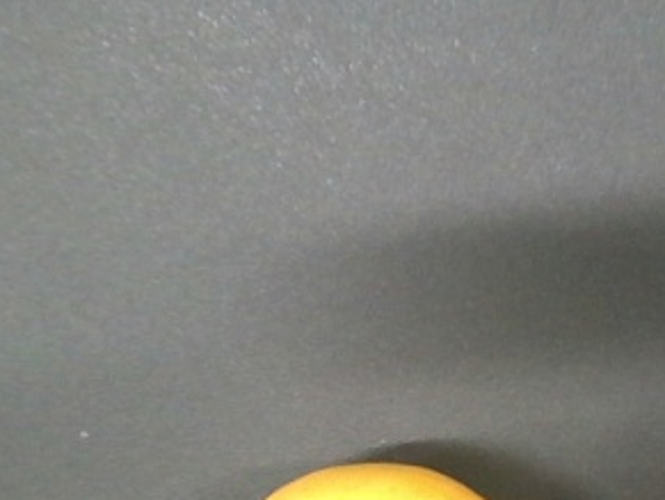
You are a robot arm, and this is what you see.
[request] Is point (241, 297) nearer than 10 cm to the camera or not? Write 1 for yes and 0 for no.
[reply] 0
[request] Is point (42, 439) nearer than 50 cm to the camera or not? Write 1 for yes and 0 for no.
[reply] 1
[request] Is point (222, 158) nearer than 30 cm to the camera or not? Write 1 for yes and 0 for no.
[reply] 1
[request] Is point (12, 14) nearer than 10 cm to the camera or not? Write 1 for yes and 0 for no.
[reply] 0
